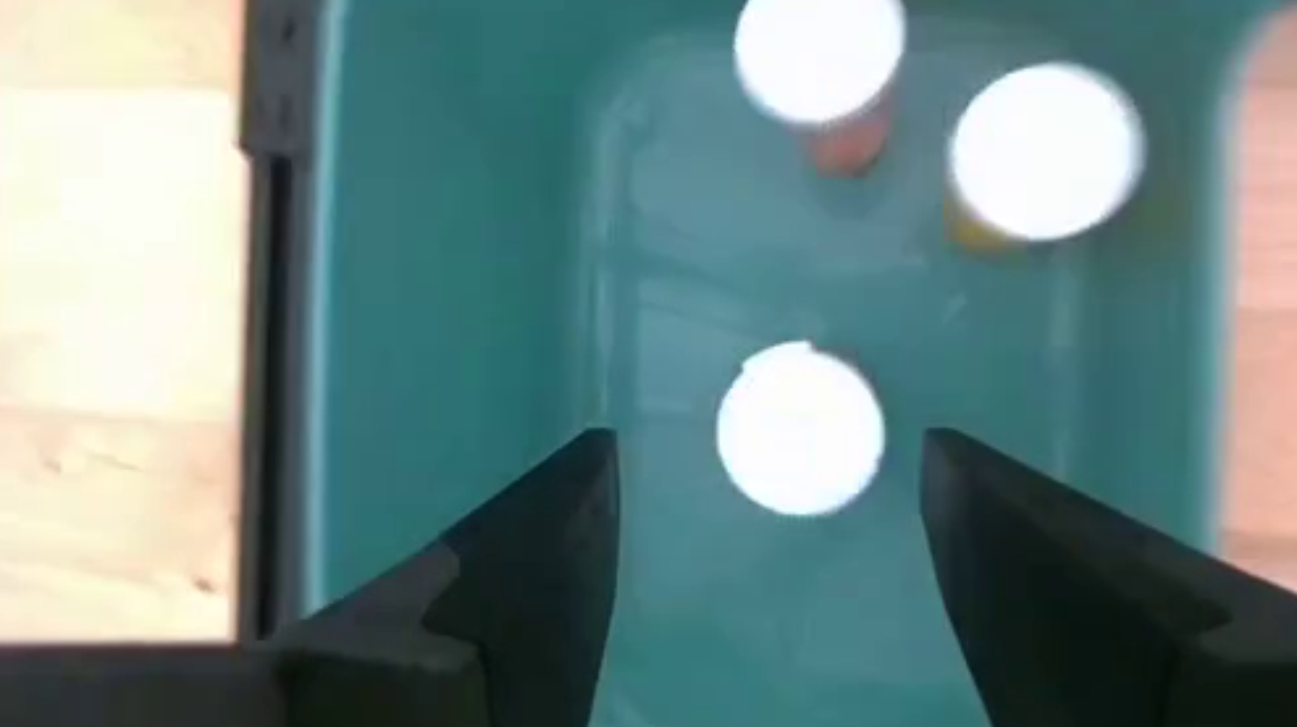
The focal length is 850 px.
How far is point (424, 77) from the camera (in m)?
0.154
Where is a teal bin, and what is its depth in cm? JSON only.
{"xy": [589, 237], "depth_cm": 20.5}
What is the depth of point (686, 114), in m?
0.200
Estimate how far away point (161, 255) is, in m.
0.239
